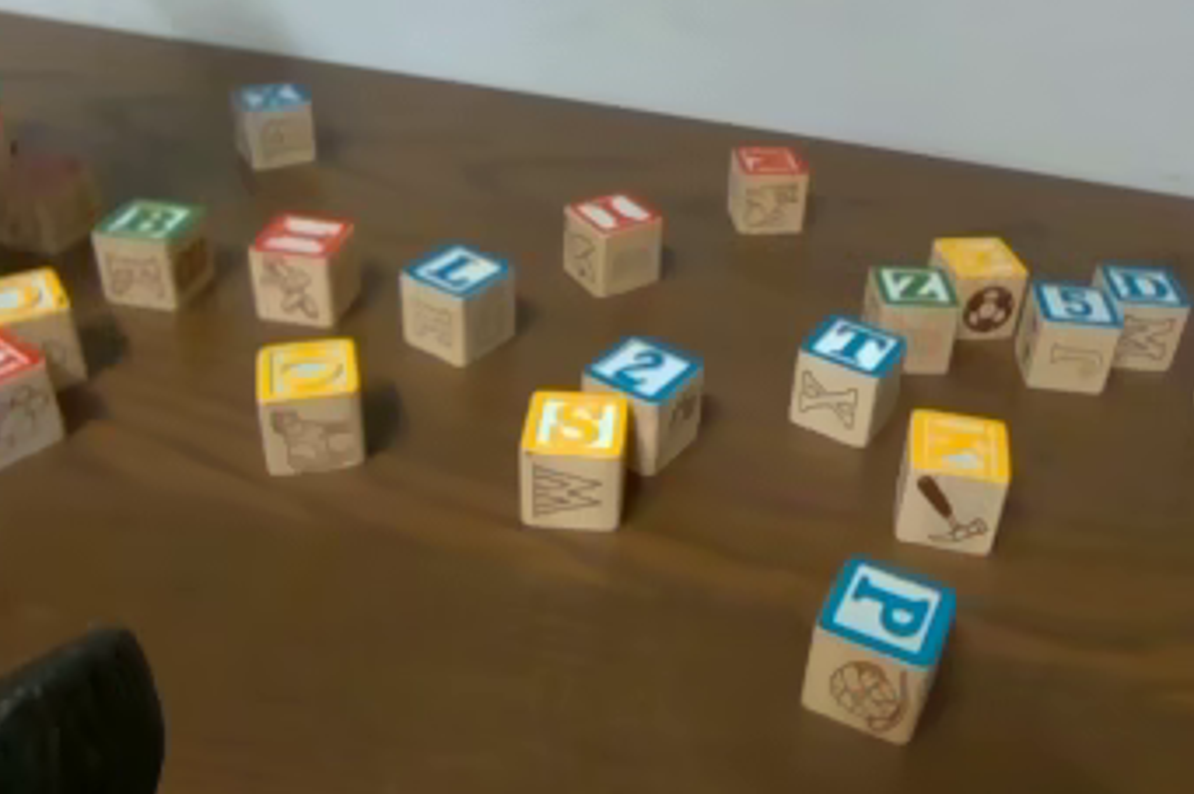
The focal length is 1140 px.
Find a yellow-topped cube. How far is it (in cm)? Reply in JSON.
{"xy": [306, 372], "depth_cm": 35.4}
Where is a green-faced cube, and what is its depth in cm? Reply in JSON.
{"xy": [152, 250], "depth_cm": 41.5}
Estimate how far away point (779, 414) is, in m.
0.41
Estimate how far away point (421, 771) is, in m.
0.28
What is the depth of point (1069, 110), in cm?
58.6
